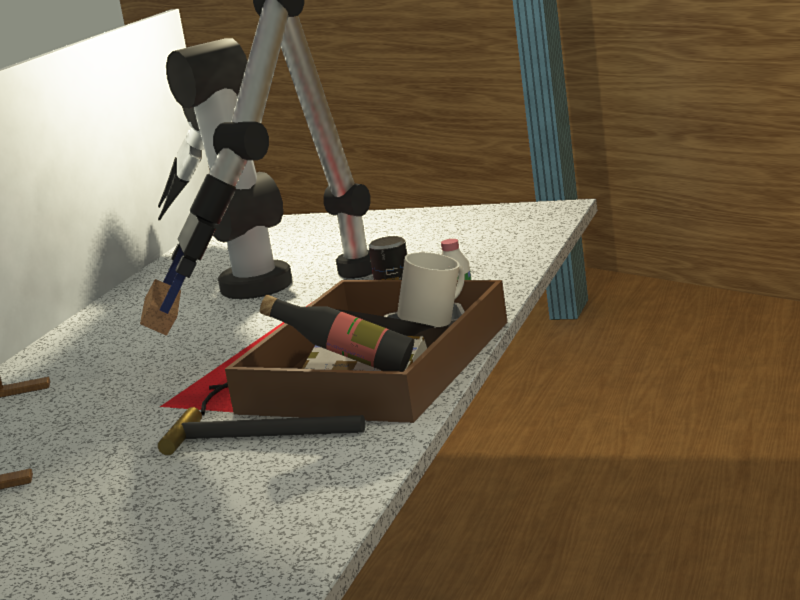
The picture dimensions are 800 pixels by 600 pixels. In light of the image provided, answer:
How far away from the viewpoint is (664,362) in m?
4.17

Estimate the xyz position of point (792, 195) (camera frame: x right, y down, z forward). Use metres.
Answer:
(1.231, -0.328, 4.378)

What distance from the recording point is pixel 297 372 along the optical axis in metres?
2.04

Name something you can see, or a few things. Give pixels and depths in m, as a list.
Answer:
- plate [392,323]: 2.110 m
- mug [429,288]: 2.158 m

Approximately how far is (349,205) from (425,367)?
0.68 metres

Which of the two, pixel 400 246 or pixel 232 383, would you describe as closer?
pixel 232 383

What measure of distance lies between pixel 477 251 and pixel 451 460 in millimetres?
1128

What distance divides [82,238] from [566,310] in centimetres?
221.1

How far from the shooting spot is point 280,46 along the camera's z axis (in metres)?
2.40

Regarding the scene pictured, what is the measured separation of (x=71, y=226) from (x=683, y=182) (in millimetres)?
2535

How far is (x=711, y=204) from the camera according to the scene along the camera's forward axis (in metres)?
4.62

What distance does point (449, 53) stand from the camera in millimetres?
5305

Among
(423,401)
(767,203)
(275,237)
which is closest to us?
(423,401)

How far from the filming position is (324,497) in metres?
1.80

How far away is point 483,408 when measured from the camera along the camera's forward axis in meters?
4.03

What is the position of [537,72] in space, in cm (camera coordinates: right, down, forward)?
(43.1, -71.3, 437.3)

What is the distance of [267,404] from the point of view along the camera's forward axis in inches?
81.96

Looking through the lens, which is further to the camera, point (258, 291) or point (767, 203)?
point (767, 203)
